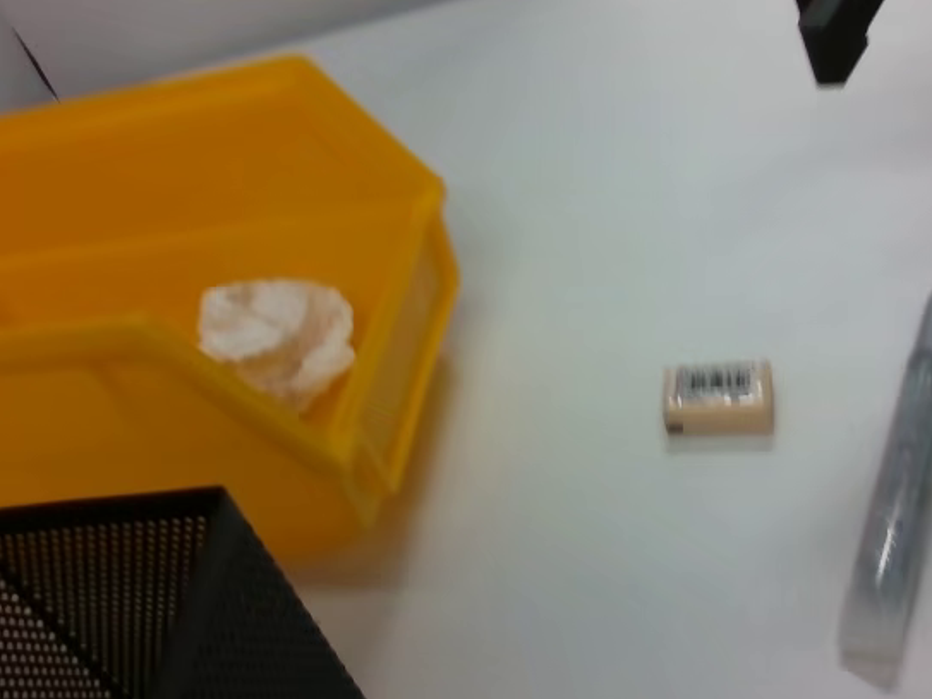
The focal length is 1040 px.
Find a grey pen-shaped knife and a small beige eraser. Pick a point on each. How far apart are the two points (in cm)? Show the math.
Grey pen-shaped knife: at (901, 492), depth ≈ 28.0 cm
Small beige eraser: at (718, 397), depth ≈ 32.5 cm
Gap in the image plane ≈ 4.2 cm
Depth gap = 32.5 - 28.0 = 4.5 cm
Total distance = √(gap in the image plane² + depth gap²) = √(4.2² + 4.5²) = 6.2 cm
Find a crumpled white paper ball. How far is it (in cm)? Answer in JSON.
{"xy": [275, 340], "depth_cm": 36.9}
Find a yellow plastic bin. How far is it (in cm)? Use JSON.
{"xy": [67, 389], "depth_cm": 29.1}
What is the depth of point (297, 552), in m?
0.331
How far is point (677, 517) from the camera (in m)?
0.311
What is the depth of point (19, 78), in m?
0.723
